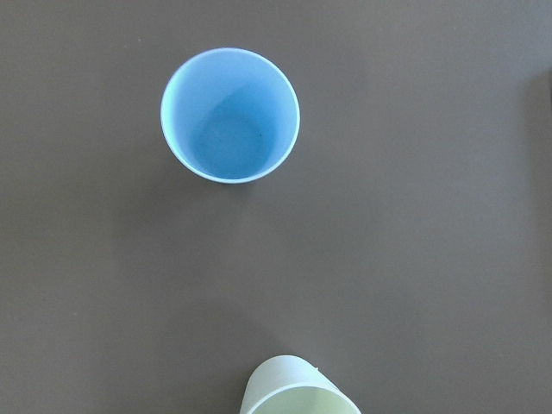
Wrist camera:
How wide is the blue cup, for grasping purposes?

7.6 cm

